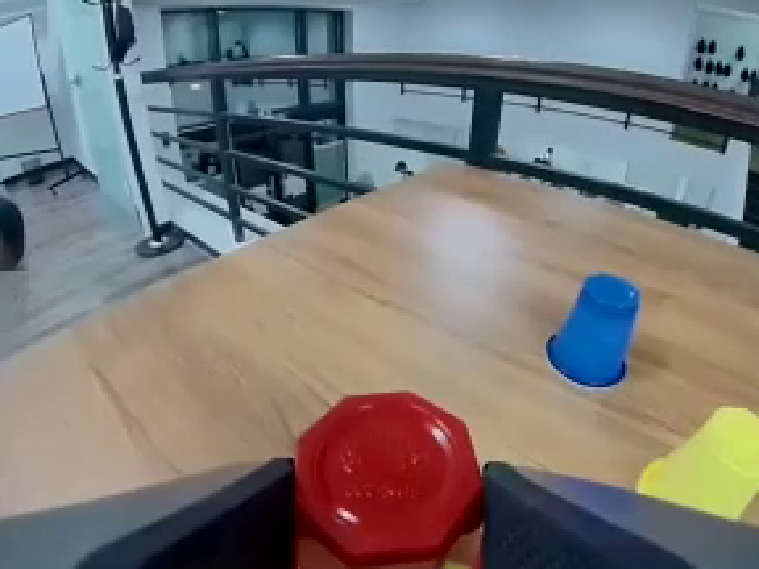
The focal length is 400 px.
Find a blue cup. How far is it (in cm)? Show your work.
Position in the image: (594, 330)
Opposite edges: (561, 322), (631, 338)
Size in pixels = sqrt((631 - 561)^2 + (338 - 322)^2) = 72 px
Real size: about 5.7 cm
Distance from the camera = focal length * real size / size in pixels = 400 * 5.7 / 72 = 31.7 cm
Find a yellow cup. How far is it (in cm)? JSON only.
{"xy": [710, 462], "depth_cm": 17.4}
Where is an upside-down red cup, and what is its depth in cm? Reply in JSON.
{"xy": [383, 522], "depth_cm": 8.2}
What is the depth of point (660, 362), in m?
0.32
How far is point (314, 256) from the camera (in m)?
0.48
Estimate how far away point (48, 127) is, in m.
3.16
